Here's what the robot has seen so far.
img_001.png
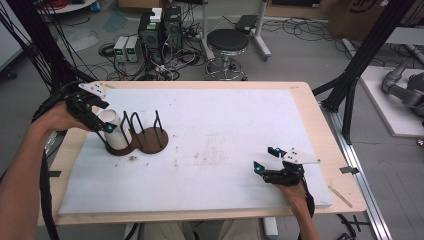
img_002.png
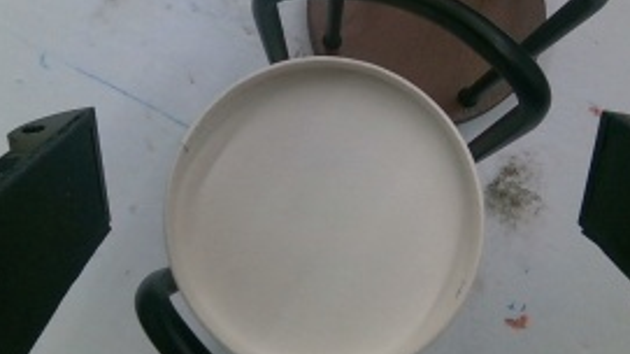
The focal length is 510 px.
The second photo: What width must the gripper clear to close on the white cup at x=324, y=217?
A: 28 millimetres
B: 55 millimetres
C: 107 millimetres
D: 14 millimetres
B
